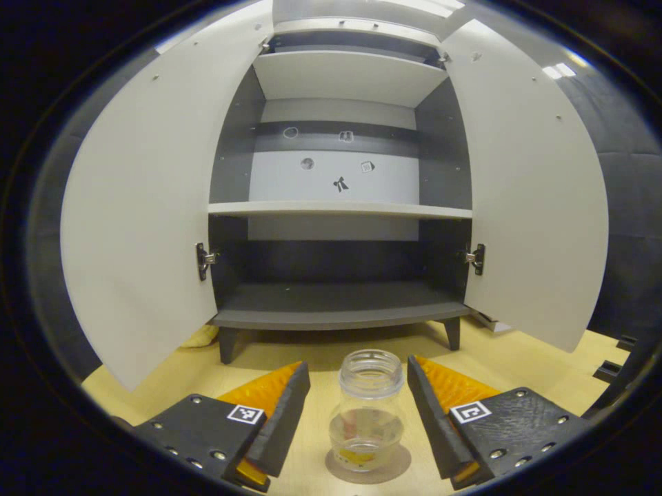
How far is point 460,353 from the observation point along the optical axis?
37.4cm

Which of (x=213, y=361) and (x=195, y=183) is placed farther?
(x=213, y=361)

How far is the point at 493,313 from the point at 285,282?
484 millimetres

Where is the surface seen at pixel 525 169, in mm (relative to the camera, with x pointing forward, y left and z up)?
(201, -270, 132)

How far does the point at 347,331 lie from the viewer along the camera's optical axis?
524 millimetres

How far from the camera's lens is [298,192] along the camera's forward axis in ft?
1.939

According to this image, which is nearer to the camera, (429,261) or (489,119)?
(489,119)

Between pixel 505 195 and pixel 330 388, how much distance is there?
476 mm

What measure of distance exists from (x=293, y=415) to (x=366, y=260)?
1.741ft

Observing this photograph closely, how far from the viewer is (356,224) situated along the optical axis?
0.584m

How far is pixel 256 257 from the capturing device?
57.4cm

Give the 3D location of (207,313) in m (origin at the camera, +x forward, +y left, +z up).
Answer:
(0.307, 0.205, -0.119)

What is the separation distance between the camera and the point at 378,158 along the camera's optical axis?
0.592 m

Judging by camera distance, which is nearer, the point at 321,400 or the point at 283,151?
the point at 321,400

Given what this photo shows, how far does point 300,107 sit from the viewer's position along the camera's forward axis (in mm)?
554

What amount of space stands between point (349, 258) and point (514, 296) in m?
0.424

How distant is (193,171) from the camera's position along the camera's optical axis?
0.256 metres

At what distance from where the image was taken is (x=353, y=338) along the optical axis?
0.488 meters

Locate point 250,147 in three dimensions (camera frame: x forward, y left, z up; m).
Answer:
(0.524, 0.229, 0.312)

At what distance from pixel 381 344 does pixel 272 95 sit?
2.839 feet

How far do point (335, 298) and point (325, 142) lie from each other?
19.08 inches

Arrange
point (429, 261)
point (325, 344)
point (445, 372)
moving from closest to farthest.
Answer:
point (445, 372) → point (325, 344) → point (429, 261)

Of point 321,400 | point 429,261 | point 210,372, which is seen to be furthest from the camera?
point 429,261
